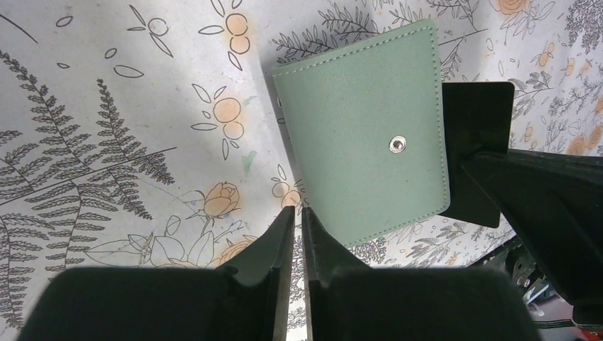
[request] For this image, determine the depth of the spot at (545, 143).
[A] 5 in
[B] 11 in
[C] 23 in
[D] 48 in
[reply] [B] 11 in
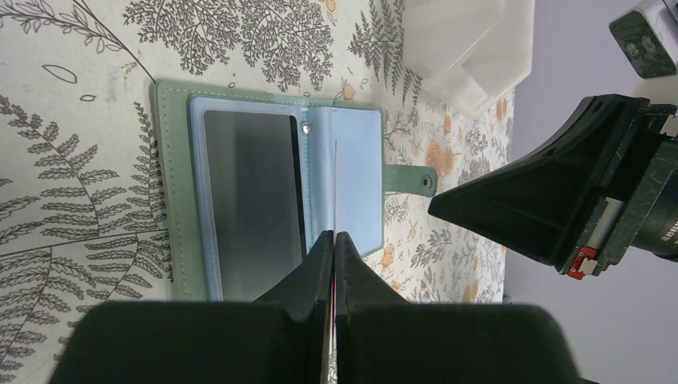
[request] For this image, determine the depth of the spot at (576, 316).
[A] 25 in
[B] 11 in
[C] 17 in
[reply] [A] 25 in
